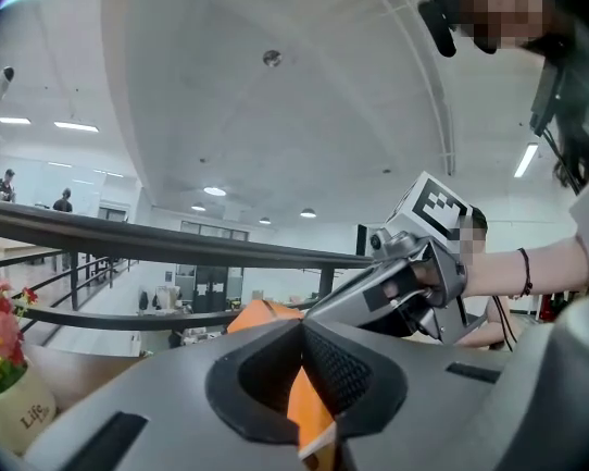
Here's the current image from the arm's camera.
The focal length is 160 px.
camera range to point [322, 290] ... 0.7 metres.
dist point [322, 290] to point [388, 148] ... 3.6 metres.
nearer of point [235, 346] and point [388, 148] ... Point [235, 346].
